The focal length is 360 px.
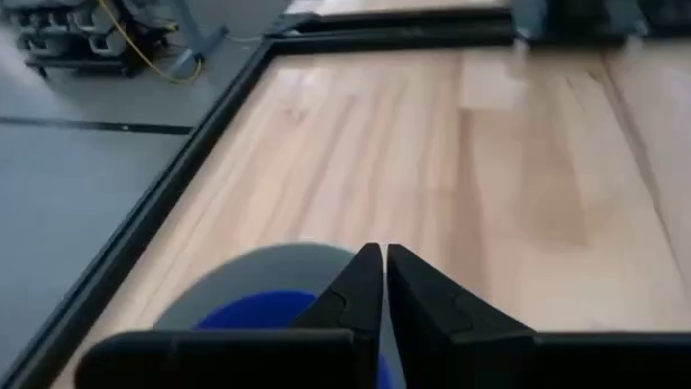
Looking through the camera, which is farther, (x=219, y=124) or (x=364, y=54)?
(x=364, y=54)

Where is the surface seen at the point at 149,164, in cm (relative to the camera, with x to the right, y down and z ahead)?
(-98.8, -14.8, 183.0)

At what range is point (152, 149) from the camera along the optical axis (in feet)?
6.30

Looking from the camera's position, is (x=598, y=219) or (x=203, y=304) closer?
(x=203, y=304)

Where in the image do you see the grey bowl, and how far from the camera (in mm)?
(255, 273), 211 mm

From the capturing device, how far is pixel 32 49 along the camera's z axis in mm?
2690

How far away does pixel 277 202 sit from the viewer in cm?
31.4

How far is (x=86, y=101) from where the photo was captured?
241.6cm

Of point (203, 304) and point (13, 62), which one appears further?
point (13, 62)

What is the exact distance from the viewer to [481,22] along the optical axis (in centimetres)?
44.2

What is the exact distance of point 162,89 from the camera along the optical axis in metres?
2.34

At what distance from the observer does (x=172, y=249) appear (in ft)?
0.98

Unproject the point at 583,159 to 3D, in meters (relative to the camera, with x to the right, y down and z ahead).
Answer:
(0.195, -0.029, 0.290)

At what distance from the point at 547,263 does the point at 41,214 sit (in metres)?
2.15

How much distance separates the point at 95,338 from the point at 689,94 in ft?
1.74

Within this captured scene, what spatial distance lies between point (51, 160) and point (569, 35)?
2.46m

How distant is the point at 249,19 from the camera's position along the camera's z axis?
282.1cm

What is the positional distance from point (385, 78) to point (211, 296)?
0.31m
